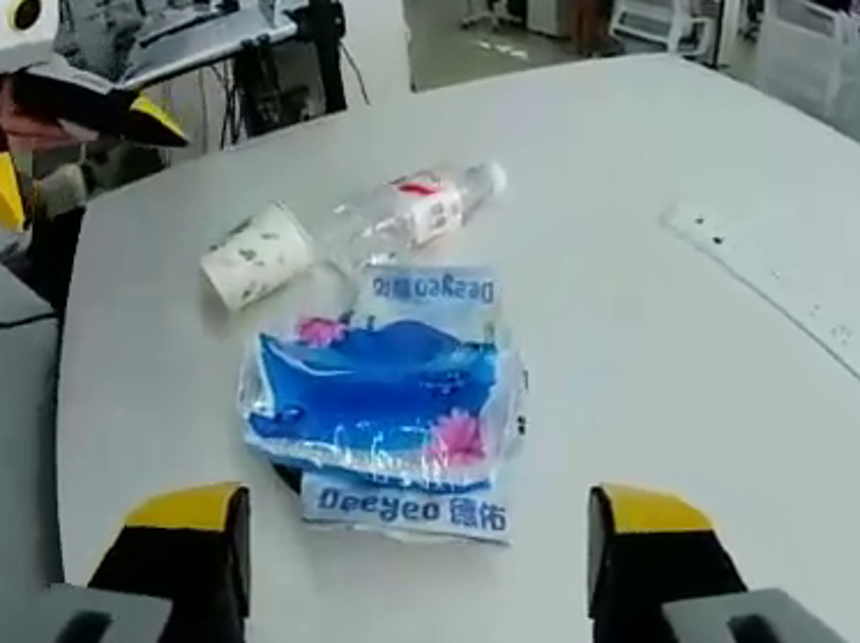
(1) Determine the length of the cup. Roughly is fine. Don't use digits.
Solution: Nine centimetres
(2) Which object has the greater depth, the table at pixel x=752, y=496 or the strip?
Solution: The strip
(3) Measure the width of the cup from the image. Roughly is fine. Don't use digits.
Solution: Six centimetres
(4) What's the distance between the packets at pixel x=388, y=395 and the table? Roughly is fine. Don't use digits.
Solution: Twenty-three centimetres
